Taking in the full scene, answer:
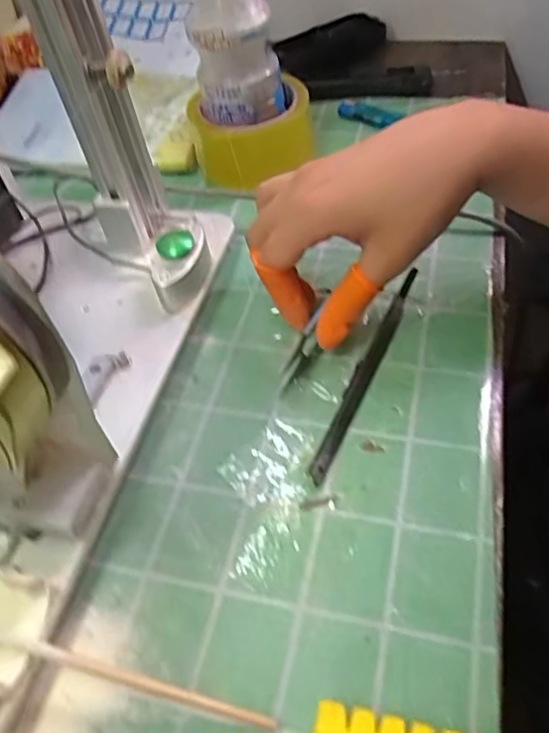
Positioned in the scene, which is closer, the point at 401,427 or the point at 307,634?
the point at 307,634

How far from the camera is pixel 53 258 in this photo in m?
0.437

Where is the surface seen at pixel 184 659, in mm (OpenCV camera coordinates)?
(-39, 128, 292)

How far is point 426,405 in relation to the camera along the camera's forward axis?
35.1 centimetres

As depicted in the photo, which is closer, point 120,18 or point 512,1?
point 512,1

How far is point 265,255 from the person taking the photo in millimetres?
362

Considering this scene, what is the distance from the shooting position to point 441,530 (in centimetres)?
30.8

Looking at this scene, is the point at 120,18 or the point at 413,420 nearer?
the point at 413,420

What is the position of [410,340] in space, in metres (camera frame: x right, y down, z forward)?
(0.083, -0.017, 0.377)

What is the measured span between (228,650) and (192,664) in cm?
1.7

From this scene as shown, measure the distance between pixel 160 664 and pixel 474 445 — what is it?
0.604 ft

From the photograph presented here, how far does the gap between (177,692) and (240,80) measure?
381 millimetres

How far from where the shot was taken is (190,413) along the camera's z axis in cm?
37.0

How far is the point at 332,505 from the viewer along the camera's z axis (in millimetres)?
324

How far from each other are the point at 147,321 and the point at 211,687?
203 mm

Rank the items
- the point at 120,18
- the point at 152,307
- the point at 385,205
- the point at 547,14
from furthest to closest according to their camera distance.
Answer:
1. the point at 120,18
2. the point at 547,14
3. the point at 152,307
4. the point at 385,205

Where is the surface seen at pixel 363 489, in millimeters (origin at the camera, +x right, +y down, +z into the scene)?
(46, 62, 328)

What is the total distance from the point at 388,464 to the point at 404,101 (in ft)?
1.167

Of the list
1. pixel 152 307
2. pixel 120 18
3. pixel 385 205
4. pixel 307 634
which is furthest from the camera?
pixel 120 18

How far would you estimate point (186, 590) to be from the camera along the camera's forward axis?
31.0 cm

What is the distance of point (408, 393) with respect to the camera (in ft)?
1.187

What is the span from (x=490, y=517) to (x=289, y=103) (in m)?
0.352

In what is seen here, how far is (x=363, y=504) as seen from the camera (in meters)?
0.323
